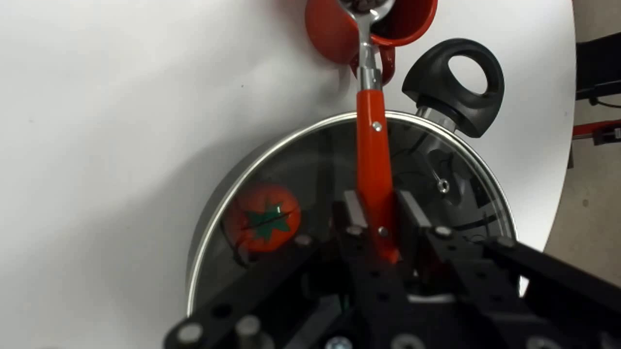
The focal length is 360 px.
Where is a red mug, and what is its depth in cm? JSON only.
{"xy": [331, 24], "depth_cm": 28.6}
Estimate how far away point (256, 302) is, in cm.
9.1
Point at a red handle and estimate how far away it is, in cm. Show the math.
Pixel: (376, 192)
Edges: (357, 178), (391, 175)
Span in pixels = √((391 - 357)² + (178 - 175)²) = 34 px
Actual span ≈ 1.6 cm
Distance from the camera = focal length × actual span / span in pixels = 360 × 1.6 / 34 = 16.9 cm
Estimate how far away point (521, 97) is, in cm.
43.0
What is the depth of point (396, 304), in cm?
8.6
